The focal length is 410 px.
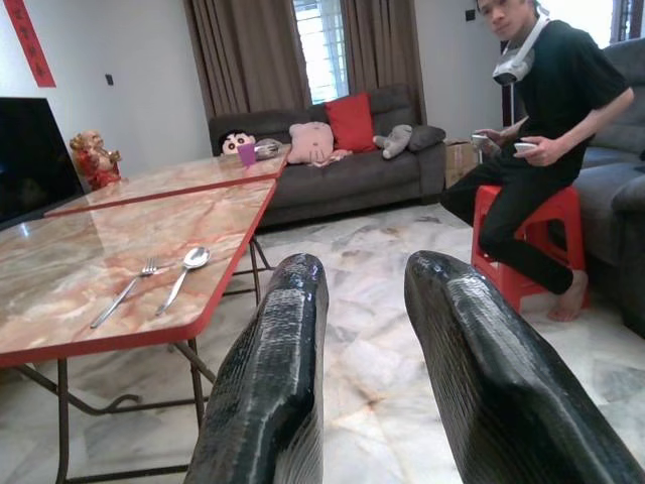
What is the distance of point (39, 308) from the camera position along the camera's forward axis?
1.907 feet

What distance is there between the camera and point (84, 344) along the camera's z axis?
0.47 metres

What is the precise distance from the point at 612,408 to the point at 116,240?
1.33 meters

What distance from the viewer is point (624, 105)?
125.3 cm

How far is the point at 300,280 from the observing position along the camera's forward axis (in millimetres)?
78

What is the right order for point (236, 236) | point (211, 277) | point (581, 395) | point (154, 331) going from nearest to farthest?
point (581, 395)
point (154, 331)
point (211, 277)
point (236, 236)

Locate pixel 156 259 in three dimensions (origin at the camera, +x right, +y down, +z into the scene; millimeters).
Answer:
(-290, 42, 695)

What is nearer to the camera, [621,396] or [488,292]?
[488,292]

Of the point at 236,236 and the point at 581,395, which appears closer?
the point at 581,395

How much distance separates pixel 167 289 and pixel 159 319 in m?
0.09

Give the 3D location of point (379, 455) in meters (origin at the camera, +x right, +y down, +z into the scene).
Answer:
(0.147, 0.594, 1.086)

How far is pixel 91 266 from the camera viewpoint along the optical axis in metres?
0.73

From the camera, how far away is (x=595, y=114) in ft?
4.17

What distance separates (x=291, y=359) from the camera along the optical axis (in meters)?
0.06

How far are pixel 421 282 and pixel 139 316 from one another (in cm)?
49.0

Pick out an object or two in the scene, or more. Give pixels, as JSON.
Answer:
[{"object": "TV", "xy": [23, 151]}, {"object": "sofa", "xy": [334, 176]}]

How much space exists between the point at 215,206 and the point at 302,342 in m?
1.01

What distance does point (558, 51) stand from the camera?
4.133ft
